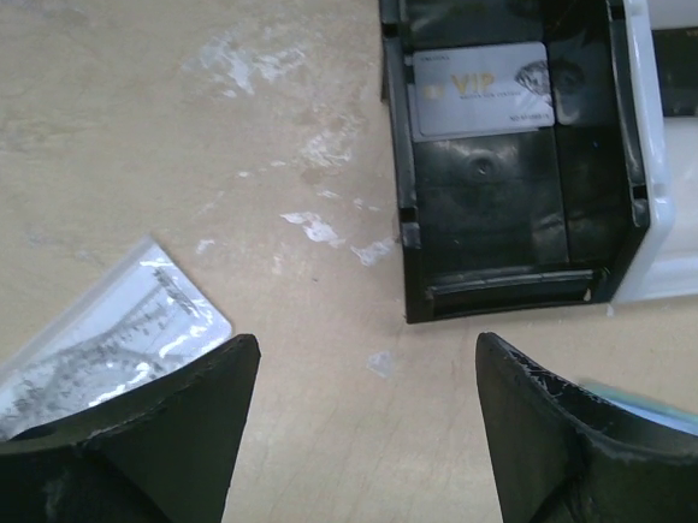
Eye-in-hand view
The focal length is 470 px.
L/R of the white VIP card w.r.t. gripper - right
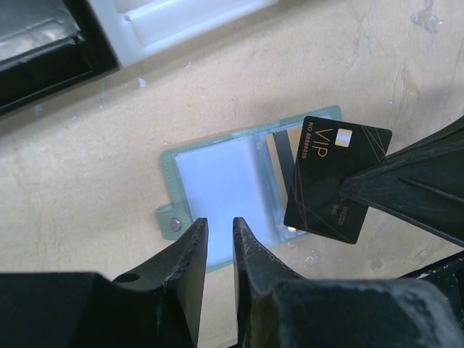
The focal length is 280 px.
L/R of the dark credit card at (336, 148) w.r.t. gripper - right
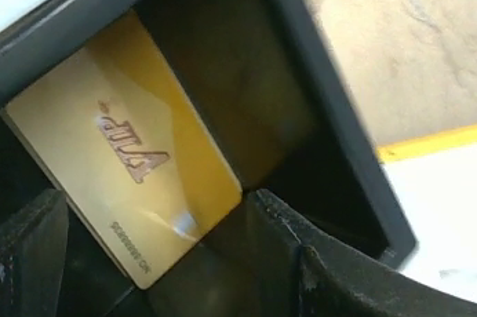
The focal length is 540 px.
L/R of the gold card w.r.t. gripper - left
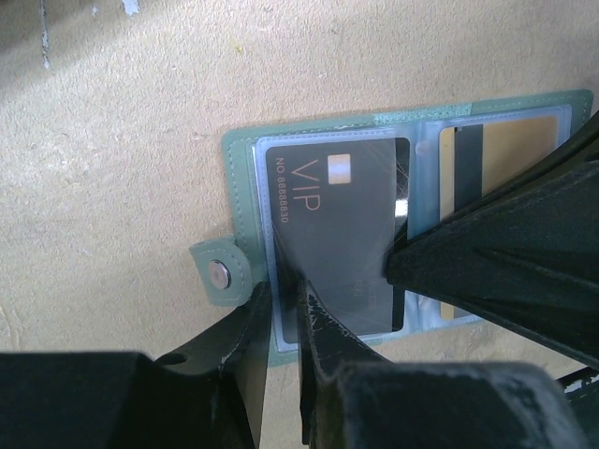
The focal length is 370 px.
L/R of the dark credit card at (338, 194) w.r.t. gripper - right
